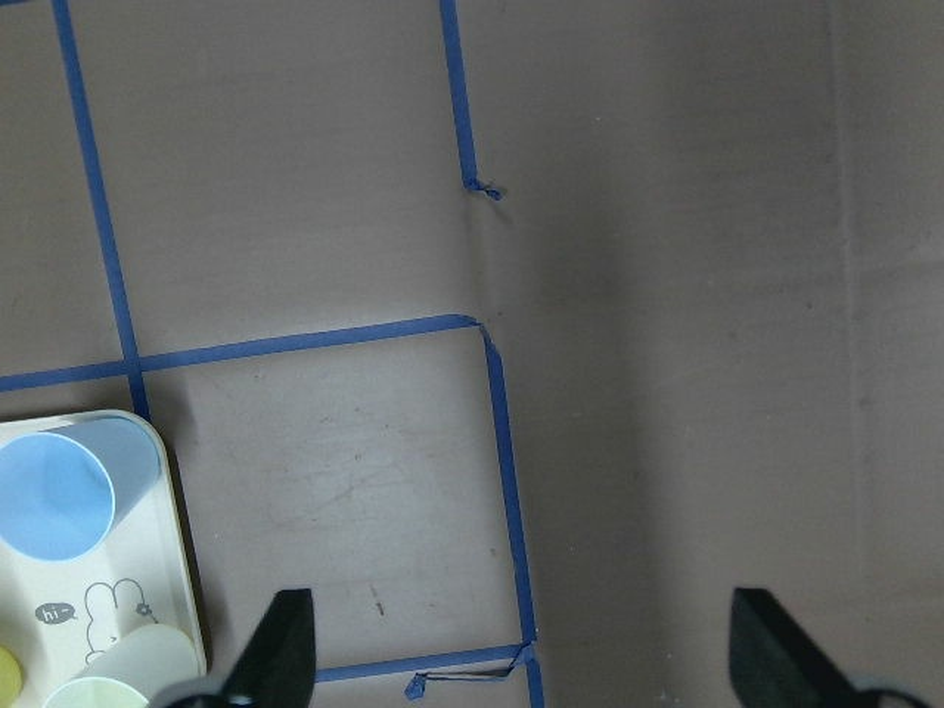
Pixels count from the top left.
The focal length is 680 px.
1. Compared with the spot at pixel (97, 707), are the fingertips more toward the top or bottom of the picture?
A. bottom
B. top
B
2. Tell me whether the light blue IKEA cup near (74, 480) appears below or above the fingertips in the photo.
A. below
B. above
B
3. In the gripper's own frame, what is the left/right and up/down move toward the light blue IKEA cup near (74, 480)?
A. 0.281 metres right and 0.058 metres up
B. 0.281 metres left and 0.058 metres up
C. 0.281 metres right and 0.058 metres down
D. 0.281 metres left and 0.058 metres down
D
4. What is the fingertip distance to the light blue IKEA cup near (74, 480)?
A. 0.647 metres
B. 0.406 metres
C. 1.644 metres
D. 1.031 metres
B
